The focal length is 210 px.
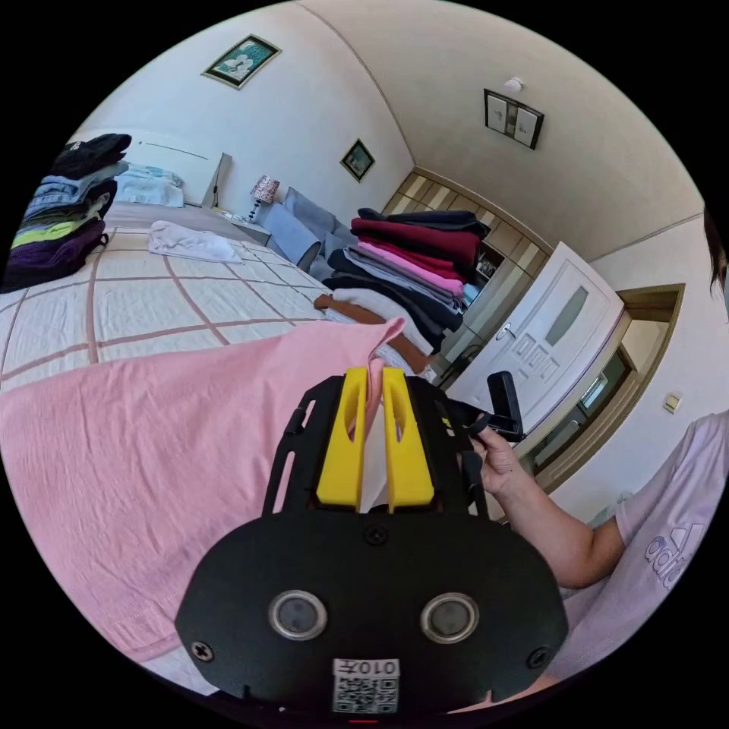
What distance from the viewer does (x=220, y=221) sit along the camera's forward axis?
946 millimetres

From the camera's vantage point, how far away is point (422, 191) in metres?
2.72

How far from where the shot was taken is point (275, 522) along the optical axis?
47 millimetres

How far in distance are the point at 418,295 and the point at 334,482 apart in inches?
19.17

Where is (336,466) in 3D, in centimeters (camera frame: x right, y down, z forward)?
(-1.0, 3.3, 7.1)

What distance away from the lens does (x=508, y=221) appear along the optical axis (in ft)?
7.76

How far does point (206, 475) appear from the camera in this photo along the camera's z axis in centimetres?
13.7

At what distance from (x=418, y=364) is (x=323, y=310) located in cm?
31.5

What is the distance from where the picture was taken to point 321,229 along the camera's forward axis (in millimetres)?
2148

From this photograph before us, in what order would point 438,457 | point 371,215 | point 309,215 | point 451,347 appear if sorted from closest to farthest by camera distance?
point 438,457, point 371,215, point 309,215, point 451,347

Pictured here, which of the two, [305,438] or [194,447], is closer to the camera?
[305,438]

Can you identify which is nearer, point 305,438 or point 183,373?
point 305,438

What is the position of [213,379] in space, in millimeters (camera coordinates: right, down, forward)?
(-177, 9, 211)

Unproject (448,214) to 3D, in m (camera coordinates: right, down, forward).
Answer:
(0.193, -0.367, 0.398)

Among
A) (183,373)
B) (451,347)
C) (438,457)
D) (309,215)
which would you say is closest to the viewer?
(438,457)

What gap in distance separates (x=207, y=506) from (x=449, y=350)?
3.48 metres

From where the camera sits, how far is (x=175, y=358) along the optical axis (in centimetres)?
19.2

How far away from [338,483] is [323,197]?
298.3 centimetres

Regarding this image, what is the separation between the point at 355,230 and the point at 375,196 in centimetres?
321.1

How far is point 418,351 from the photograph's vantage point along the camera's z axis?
0.54m

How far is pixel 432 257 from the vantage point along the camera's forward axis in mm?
443

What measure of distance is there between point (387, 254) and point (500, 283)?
325.1cm

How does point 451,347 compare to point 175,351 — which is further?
point 451,347
